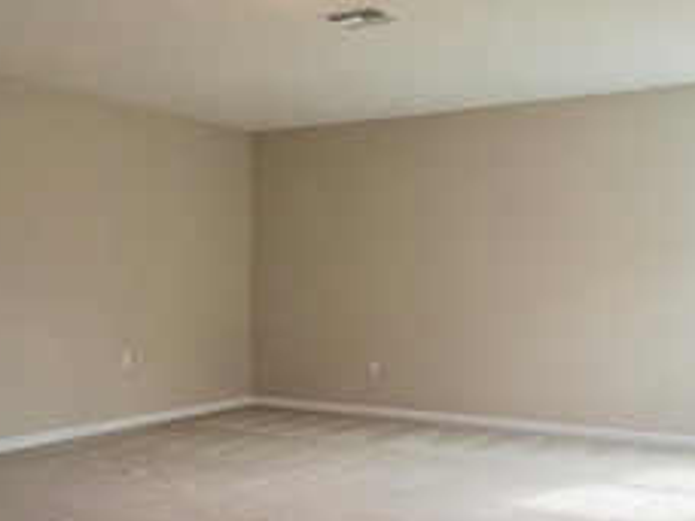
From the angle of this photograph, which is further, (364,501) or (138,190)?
(138,190)

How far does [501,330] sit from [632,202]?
1.35 meters

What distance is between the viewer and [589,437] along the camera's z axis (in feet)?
23.6

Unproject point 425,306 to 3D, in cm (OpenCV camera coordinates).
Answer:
(60, 38, 792)

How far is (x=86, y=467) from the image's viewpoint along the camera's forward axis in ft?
18.3

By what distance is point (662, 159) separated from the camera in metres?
7.08

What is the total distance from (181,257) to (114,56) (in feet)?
8.33

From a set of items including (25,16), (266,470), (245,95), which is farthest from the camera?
(245,95)

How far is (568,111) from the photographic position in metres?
7.41

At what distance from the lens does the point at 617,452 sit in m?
6.66

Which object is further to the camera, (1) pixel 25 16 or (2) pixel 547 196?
(2) pixel 547 196

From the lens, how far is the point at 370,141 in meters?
8.17

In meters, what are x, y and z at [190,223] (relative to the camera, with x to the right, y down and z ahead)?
(-1.37, -0.31, 7.94)

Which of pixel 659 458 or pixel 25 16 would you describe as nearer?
pixel 25 16

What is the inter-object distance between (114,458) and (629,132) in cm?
434

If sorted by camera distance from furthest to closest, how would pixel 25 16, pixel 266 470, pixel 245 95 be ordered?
pixel 245 95
pixel 266 470
pixel 25 16

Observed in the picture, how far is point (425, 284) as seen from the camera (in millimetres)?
7936

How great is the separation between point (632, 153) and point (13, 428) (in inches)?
190

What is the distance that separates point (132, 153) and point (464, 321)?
9.78 ft

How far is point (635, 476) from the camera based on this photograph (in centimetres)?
587

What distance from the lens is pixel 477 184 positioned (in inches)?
304

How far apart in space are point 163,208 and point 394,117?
209 centimetres

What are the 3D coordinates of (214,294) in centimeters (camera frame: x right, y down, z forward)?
(-121, 30, 826)
